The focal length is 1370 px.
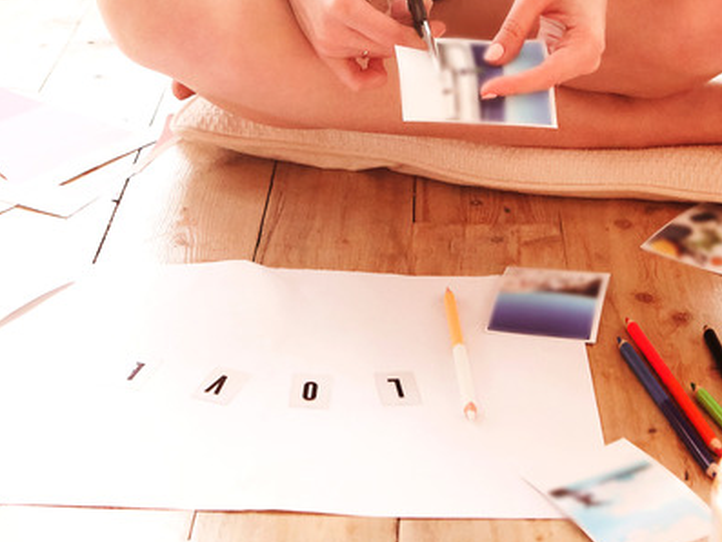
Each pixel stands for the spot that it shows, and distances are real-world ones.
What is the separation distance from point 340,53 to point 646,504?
561mm

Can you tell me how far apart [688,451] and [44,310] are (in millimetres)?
640

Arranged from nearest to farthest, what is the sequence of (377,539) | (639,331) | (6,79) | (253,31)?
(377,539), (639,331), (253,31), (6,79)

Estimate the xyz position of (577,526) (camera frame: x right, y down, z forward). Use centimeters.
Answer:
(17, 20, 107)

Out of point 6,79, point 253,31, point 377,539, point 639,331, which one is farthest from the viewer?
point 6,79

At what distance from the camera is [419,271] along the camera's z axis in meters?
1.44

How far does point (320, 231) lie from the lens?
4.98ft

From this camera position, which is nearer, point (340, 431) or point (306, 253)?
point (340, 431)

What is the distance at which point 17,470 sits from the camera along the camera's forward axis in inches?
44.8

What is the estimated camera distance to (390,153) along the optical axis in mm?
1630

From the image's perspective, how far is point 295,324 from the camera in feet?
4.37

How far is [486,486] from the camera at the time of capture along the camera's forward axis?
3.65 ft

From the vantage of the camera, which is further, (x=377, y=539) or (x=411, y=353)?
(x=411, y=353)

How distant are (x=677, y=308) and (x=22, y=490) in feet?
2.16

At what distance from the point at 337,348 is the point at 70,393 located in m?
0.25

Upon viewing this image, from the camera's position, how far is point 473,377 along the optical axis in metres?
1.25

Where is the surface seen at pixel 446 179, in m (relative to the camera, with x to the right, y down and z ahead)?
(0.10, -0.11, 1.62)

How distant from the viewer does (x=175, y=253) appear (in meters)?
1.47

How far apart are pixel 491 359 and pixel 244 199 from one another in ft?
1.44

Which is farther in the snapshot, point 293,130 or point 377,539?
point 293,130

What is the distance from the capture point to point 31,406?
1216mm

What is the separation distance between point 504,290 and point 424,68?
241 millimetres

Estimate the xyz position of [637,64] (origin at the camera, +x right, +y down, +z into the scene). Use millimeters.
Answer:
(315, -235, 1567)
